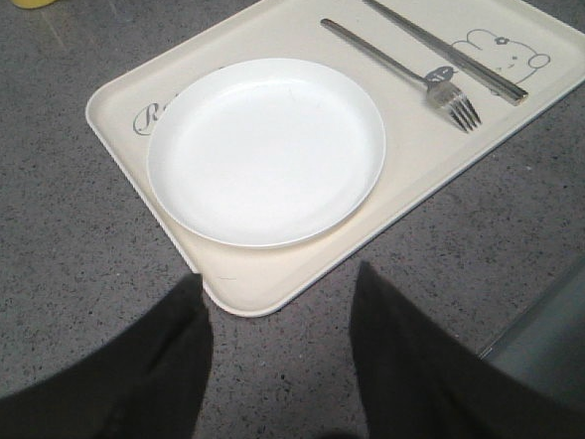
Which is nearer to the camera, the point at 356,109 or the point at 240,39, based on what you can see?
the point at 356,109

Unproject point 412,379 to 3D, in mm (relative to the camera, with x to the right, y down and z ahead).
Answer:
(21, 28, 86)

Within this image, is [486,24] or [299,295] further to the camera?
[486,24]

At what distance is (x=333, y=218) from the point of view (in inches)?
13.57

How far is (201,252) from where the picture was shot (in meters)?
0.35

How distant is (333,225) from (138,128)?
19.8 centimetres

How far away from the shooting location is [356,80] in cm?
42.1

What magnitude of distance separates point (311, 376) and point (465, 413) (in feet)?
0.78

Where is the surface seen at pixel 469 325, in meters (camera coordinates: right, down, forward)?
(0.109, 0.065, 0.308)

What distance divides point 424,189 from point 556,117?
126 millimetres

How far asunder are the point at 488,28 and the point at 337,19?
13.8 cm

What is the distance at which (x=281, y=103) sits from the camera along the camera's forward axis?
0.41m

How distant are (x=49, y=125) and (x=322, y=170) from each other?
9.84 inches

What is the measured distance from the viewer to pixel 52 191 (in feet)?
1.28

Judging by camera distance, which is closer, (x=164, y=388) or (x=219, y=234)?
(x=164, y=388)

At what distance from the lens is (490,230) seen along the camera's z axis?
33.9 centimetres

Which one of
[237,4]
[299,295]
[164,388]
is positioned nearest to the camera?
[164,388]

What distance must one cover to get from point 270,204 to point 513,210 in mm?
172

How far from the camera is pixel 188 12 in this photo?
1.633ft

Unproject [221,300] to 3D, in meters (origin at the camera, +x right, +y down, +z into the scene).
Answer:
(-0.047, 0.053, 0.325)

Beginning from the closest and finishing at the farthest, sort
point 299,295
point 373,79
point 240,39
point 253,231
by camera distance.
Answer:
point 299,295 < point 253,231 < point 373,79 < point 240,39

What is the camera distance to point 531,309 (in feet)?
1.01

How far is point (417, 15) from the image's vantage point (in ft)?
1.50
